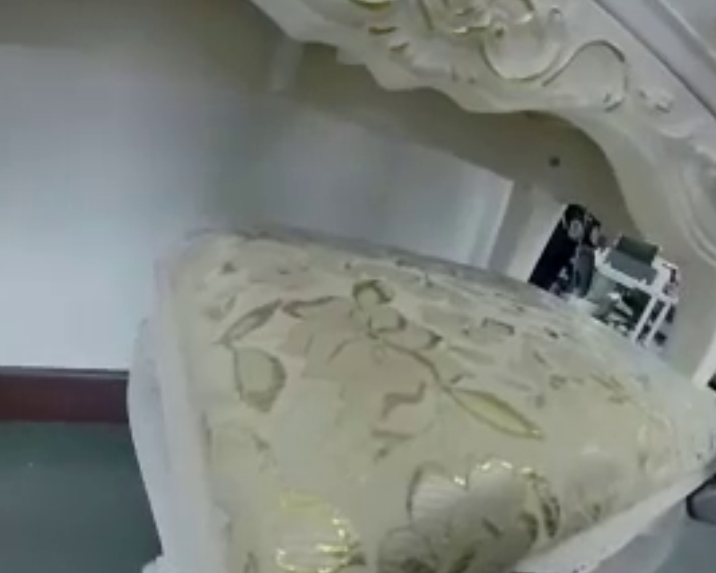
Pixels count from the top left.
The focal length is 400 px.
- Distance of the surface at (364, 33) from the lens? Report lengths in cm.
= 16.6
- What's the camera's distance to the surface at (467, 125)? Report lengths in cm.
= 57.7
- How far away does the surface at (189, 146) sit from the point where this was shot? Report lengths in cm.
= 51.1
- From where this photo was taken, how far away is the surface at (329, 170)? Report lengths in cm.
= 60.3
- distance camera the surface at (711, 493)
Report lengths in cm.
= 17.6
